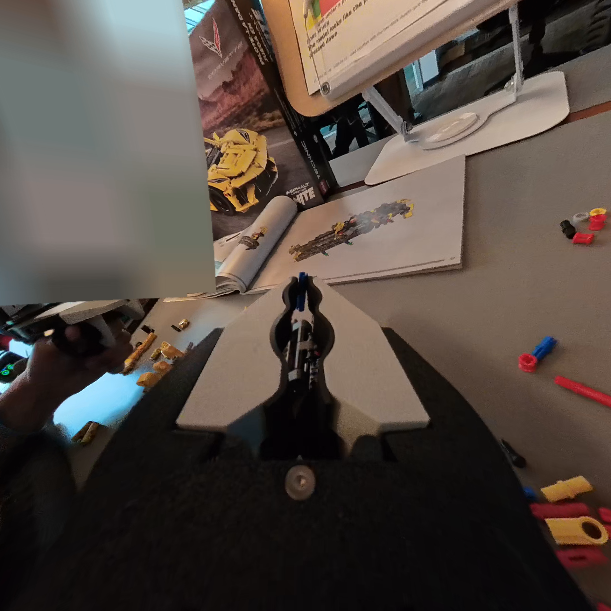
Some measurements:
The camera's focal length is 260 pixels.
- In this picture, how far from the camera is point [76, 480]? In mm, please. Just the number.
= 277
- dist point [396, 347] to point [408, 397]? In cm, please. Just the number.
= 2.0
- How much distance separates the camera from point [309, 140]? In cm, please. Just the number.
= 39.8
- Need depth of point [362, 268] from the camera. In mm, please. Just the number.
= 264
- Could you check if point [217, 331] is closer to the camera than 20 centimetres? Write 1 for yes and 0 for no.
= 1
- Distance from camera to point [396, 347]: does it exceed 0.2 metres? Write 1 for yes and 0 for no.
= 0
